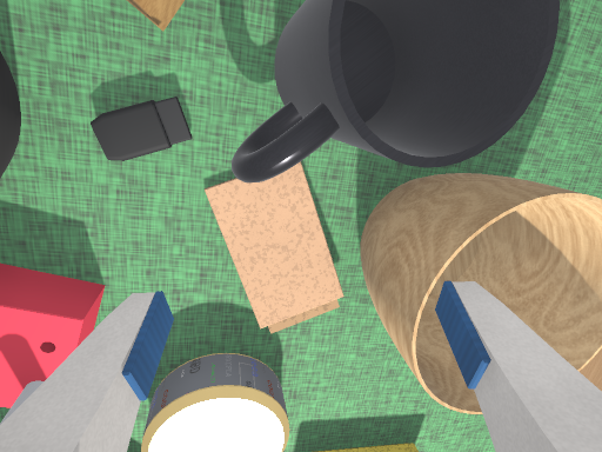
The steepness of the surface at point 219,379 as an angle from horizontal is 90°.
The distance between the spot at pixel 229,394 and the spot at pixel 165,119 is 14.7 centimetres.
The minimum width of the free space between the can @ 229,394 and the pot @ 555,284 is 7.9 centimetres.
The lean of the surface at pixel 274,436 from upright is 90°.
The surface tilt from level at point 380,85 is 0°.
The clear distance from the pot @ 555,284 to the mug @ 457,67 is 3.0 centimetres.
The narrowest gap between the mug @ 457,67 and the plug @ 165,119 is 3.0 centimetres.
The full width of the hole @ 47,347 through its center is 0.6 centimetres.
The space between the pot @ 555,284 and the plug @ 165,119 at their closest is 10.3 centimetres.
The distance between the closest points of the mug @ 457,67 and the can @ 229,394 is 12.2 centimetres.
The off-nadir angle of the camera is 24°.
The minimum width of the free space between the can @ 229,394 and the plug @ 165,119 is 12.3 centimetres.
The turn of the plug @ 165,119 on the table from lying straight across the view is 14°.
